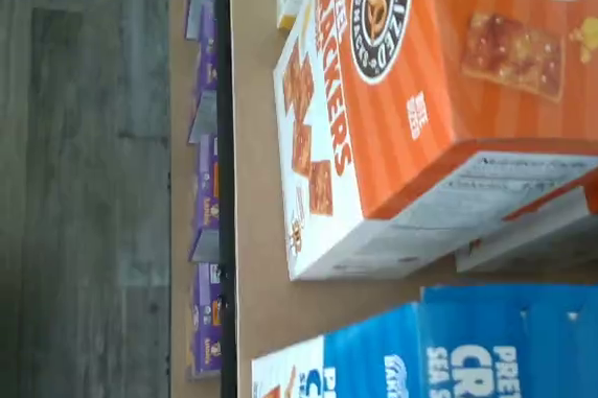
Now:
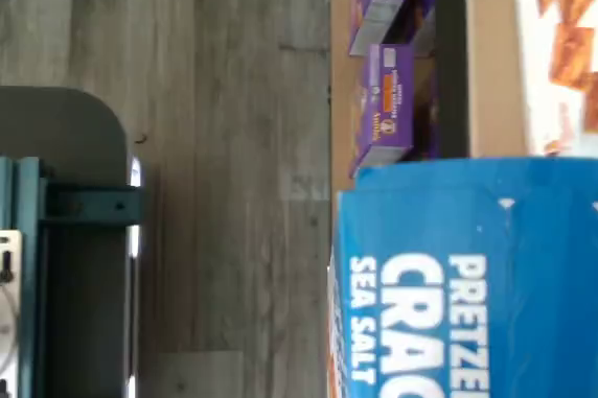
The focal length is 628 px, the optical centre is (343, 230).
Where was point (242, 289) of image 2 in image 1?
[72, 383]
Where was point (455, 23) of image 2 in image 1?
[224, 118]
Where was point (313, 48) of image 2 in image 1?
[154, 136]
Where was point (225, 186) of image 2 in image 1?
[56, 274]
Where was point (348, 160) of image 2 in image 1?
[187, 244]
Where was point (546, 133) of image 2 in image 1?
[288, 213]
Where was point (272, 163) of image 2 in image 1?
[109, 250]
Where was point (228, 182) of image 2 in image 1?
[60, 270]
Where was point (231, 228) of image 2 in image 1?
[62, 318]
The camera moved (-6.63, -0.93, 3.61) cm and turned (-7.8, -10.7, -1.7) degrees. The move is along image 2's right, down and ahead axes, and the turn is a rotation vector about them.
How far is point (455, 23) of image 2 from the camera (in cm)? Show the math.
In image 1: (224, 118)
Lens distortion: small
Without the rotation = (224, 118) rotated by (7.8, 10.7, 1.7) degrees = (346, 28)
Shift in x = 346 − 455 = -109 px
Pixels from centre = 346 − 343 = 3 px
Depth = (focal length × move right − pixels from centre × move ahead) ÷ shift = (628 × (-6.63) − 3 × 3.61) ÷ (-109) = (-4163.64 − 10.83) ÷ (-109) = -4174.47 ÷ (-109) = 38.3 cm
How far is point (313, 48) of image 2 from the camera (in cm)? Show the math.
In image 1: (154, 136)
Lens distortion: small
Without the rotation = (154, 136) rotated by (7.8, 10.7, 1.7) degrees = (277, 47)
Shift in x = 277 − 313 = -36 px
Pixels from centre = 277 − 343 = -66 px
Depth = (focal length × move right − pixels from centre × move ahead) ÷ shift = (628 × (-6.63) − (-66) × 3.61) ÷ (-36) = (-4163.64 − (-238.26)) ÷ (-36) = -3925.38 ÷ (-36) = 109.0 cm
